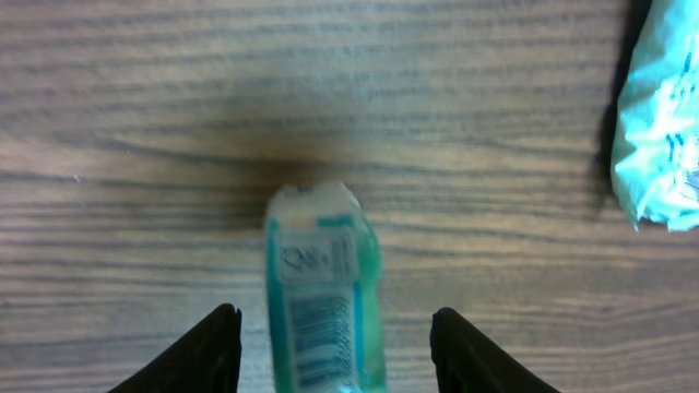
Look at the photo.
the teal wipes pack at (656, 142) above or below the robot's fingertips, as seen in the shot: above
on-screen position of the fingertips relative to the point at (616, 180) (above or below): below
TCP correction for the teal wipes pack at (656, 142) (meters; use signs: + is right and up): (0.108, 0.037)
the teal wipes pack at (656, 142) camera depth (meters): 0.122
